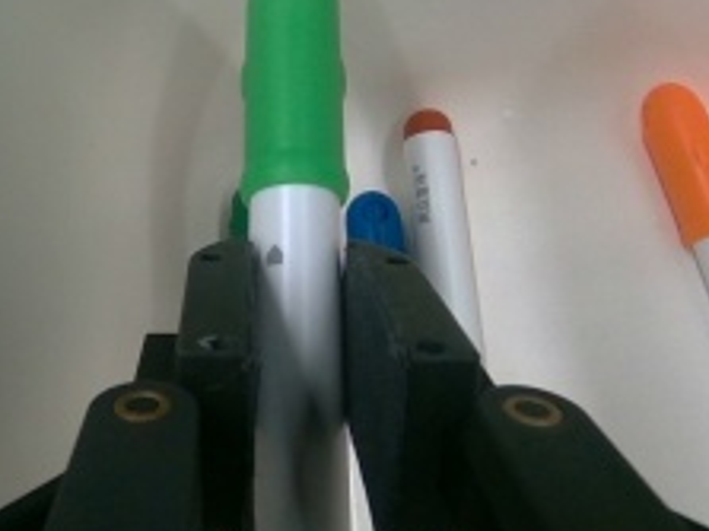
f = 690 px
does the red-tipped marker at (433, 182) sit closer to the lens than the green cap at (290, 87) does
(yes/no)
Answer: no
